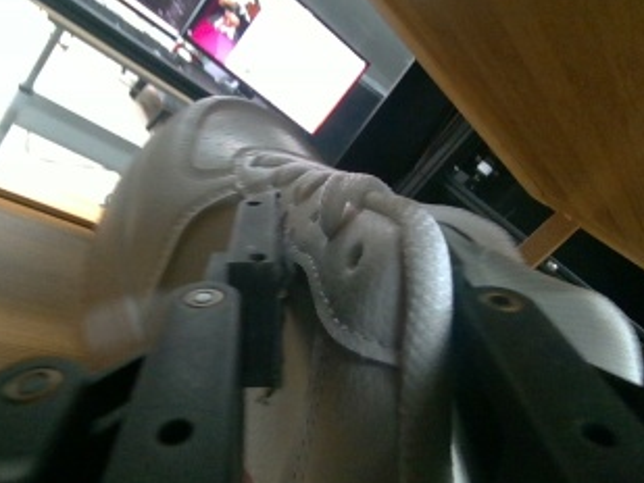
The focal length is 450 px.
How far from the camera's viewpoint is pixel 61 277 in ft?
0.59

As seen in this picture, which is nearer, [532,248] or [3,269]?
[3,269]

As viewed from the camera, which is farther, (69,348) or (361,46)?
(361,46)

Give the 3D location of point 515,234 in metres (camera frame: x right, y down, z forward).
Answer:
(0.529, -0.020, 1.266)

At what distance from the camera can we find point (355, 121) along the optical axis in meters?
1.60

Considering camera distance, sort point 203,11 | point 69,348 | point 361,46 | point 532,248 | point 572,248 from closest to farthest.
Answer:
point 69,348
point 532,248
point 572,248
point 203,11
point 361,46

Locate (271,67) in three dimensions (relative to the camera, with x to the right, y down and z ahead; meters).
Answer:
(-0.176, -0.609, 1.563)

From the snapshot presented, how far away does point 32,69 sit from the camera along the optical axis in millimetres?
1332

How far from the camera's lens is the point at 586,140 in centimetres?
18.9

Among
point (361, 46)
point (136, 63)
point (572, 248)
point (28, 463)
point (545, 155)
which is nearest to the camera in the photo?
point (28, 463)

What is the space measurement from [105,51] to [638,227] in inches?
36.79

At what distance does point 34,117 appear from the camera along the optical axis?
4.619 feet

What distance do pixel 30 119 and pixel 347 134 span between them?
1057 mm

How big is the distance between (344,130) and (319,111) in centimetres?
13.5

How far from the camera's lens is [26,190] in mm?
201

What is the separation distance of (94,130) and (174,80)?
749mm

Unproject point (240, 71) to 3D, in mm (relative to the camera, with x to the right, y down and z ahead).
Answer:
(-283, -590, 1545)

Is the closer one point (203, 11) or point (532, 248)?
point (532, 248)

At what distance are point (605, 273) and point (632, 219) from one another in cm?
99.8

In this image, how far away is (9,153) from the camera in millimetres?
1691

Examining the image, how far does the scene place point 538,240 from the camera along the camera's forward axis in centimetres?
37.0

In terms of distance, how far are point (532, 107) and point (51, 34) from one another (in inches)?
60.61

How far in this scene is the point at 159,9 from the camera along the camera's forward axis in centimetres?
138.6
